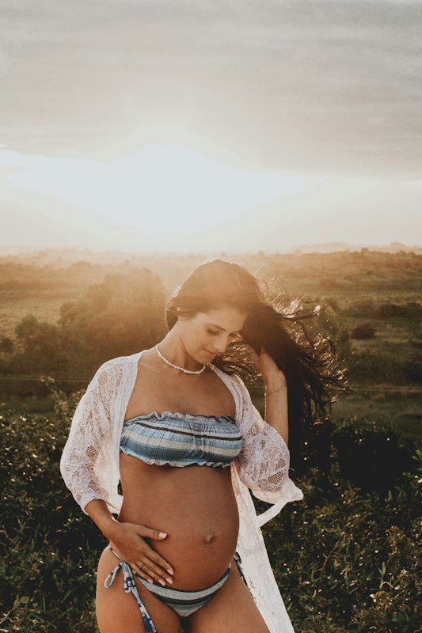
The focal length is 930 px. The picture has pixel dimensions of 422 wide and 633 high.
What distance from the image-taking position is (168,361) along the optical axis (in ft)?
9.75

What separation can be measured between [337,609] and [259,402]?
21.3ft

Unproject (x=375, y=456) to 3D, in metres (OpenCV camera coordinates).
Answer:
(1.61, 1.36, 9.01)

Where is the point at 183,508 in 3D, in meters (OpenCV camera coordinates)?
(-0.09, 0.59, 2.81)

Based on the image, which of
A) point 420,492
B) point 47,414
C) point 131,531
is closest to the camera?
point 131,531

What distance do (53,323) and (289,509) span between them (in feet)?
18.0

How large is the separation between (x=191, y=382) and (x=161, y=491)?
368 mm

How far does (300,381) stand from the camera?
10.5 ft

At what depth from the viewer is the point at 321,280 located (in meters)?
15.1

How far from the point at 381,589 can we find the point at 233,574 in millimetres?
2982

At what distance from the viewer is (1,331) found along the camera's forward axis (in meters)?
12.1

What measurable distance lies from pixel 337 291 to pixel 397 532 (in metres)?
8.52

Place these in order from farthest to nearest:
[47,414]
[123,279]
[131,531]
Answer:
[123,279] > [47,414] > [131,531]

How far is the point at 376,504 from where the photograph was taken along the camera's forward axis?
7.74 metres

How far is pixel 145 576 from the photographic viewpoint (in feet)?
8.94

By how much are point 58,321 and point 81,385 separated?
2.46 metres

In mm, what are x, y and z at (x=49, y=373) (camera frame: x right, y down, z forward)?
(-1985, 707, 11435)

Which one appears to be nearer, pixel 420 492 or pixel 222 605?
pixel 222 605

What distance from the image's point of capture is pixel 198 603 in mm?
2770

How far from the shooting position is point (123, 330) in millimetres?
11749

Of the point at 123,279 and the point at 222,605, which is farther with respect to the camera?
the point at 123,279

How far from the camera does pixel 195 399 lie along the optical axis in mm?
2931

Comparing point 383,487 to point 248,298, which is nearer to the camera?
point 248,298
